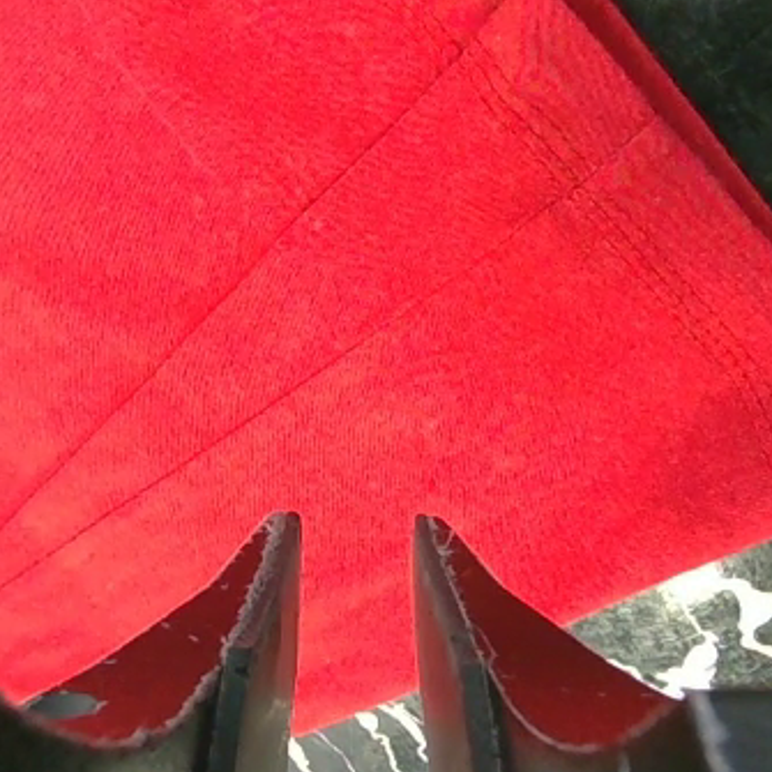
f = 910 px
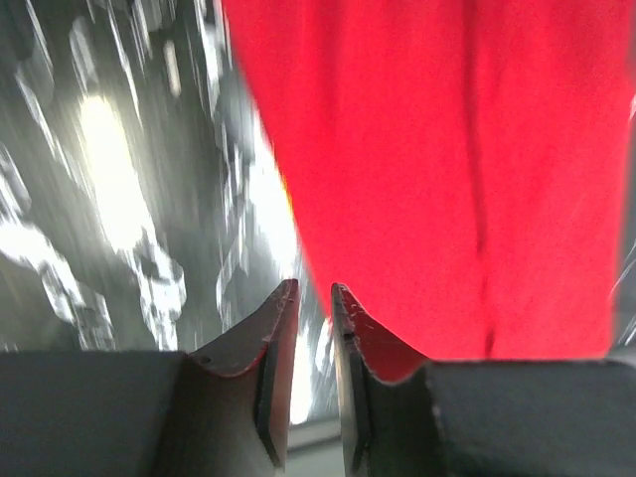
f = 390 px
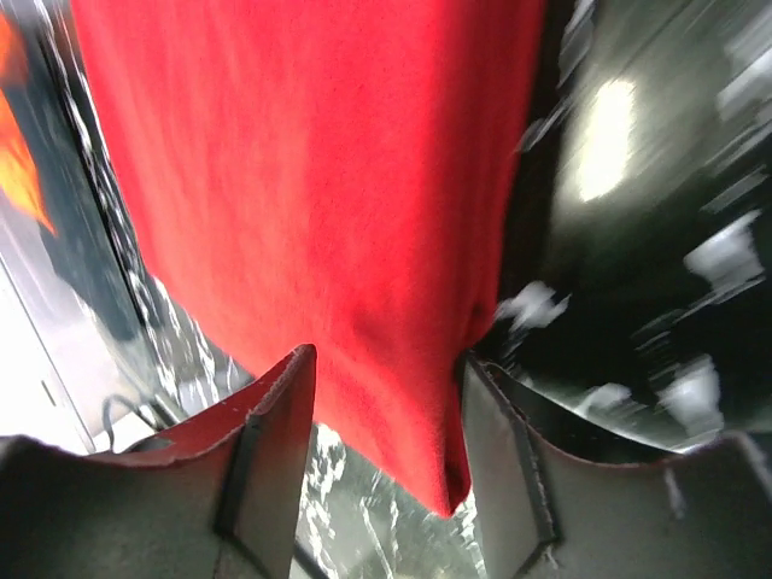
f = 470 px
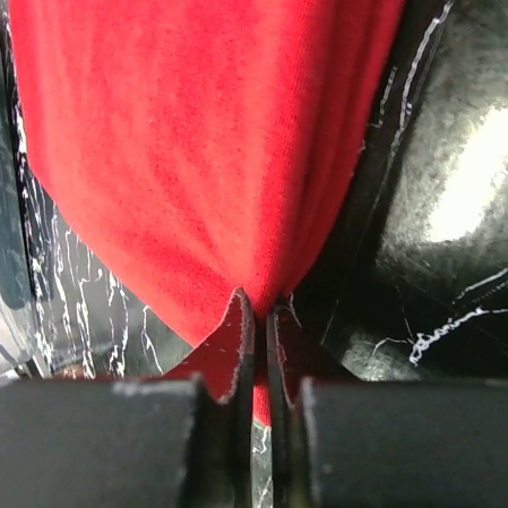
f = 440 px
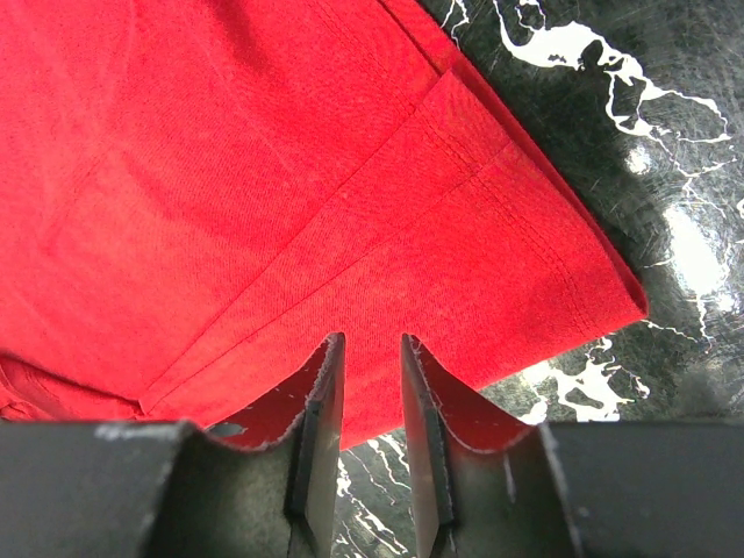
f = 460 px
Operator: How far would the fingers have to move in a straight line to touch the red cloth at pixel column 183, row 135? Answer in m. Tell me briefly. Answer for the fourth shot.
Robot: Looks like 0.064 meters.
